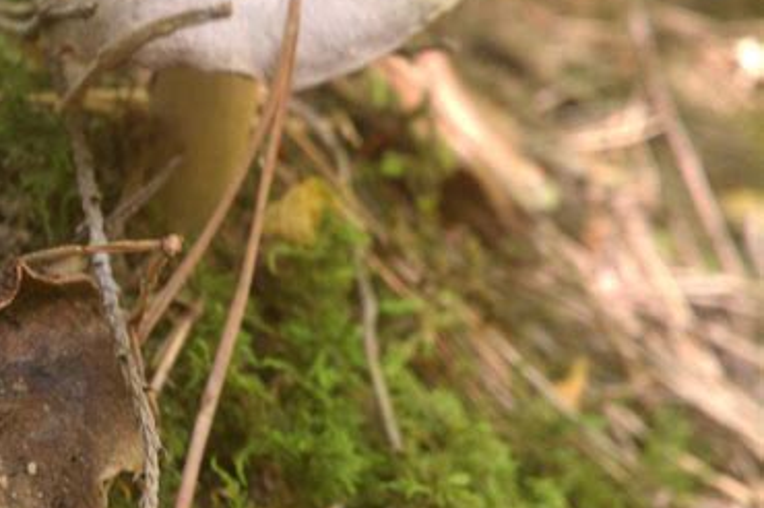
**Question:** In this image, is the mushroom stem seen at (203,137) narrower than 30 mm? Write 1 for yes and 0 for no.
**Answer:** 1

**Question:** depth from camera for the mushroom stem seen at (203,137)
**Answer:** 245 mm

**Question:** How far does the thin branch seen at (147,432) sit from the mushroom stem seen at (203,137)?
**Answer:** 68 mm

